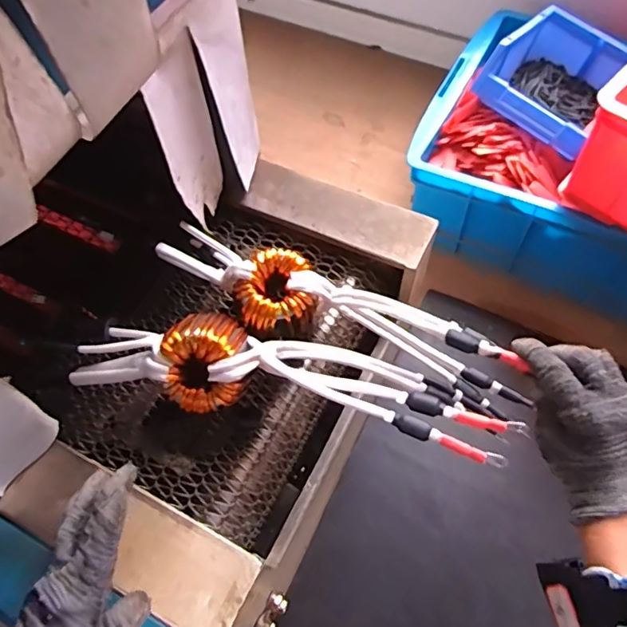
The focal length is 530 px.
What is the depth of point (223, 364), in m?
0.419
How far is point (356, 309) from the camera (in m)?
0.447
